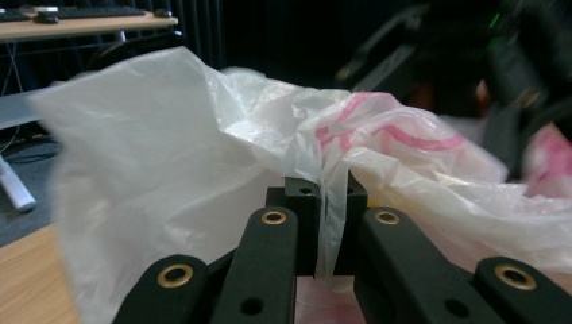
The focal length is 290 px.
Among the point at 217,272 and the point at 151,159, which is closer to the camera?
the point at 217,272

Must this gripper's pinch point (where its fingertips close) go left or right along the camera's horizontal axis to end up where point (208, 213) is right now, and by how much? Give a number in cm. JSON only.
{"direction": "left", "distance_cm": 5.2}

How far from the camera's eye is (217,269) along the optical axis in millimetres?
66

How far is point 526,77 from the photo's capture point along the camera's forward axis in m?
0.097

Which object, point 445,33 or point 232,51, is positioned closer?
point 445,33

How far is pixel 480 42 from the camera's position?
0.473ft

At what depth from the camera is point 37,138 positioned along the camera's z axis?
1.824 metres

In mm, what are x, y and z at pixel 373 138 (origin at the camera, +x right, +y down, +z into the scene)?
(29, -8, 98)

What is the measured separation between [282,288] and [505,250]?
7.1 centimetres

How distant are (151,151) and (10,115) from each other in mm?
1907

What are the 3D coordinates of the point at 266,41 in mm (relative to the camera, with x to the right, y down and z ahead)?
(-135, -831, 2003)

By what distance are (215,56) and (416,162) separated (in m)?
2.445

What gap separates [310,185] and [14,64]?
202.8 cm

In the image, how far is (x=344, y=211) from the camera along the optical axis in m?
0.082

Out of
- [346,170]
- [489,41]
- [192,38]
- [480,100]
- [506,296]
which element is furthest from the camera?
[192,38]

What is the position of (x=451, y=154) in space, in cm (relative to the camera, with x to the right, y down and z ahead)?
(5.2, -0.2, 9.2)

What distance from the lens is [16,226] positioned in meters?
1.256

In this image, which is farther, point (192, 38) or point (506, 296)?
point (192, 38)

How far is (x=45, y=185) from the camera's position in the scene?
1.486m

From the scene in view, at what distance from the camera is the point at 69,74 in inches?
65.52

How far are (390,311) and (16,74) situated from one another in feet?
6.826

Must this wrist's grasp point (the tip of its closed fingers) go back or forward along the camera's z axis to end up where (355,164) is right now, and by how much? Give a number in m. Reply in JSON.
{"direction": "back", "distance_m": 0.023}

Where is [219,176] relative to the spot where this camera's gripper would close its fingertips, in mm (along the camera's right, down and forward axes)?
(-47, 0, 50)

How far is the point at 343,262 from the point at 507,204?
0.050 meters

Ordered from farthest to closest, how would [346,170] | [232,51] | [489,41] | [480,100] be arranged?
1. [232,51]
2. [480,100]
3. [489,41]
4. [346,170]

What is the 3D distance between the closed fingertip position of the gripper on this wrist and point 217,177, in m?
0.069

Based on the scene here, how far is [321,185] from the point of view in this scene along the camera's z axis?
9.0 centimetres
